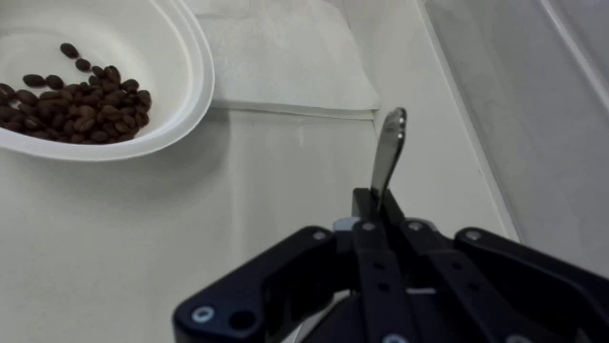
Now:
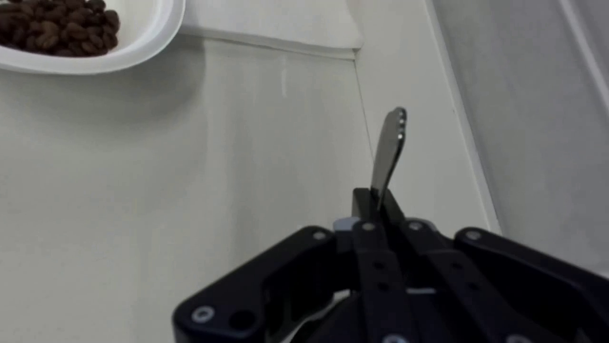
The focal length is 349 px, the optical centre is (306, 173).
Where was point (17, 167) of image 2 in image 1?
[46, 250]
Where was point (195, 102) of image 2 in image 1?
[220, 172]
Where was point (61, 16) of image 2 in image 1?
[98, 100]
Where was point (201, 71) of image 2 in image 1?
[227, 141]
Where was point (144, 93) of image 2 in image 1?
[172, 166]
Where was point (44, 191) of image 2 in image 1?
[70, 274]
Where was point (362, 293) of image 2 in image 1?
on the gripper
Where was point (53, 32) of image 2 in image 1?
[89, 115]
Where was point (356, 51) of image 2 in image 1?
[374, 112]
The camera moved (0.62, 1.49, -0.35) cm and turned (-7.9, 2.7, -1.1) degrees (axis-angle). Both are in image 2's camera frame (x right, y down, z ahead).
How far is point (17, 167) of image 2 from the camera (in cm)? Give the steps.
In image 1: (46, 250)
Lens distortion: small
Without the rotation = (46, 250) rotated by (7.9, -2.7, 1.1) degrees = (24, 197)
Disparity in y = 197 - 167 = 30 px
Pixels from centre = 197 - 173 = 24 px
Depth = (focal length × move down - pixels from centre × move ahead) / disparity = (349 × 1.49 - 24 × (-0.35)) / 30 = (520.01 - (-8.4)) / 30 = 528.41 / 30 = 17.6 cm
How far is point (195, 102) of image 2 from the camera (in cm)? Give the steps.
In image 1: (220, 172)
Lens distortion: small
Without the rotation = (220, 172) rotated by (7.9, -2.7, 1.1) degrees = (202, 121)
Disparity in y = 121 - 102 = 19 px
Pixels from centre = 121 - 173 = -52 px
Depth = (focal length × move down - pixels from centre × move ahead) / disparity = (349 × 1.49 - (-52) × (-0.35)) / 19 = (520.01 - 18.2) / 19 = 501.81 / 19 = 26.4 cm
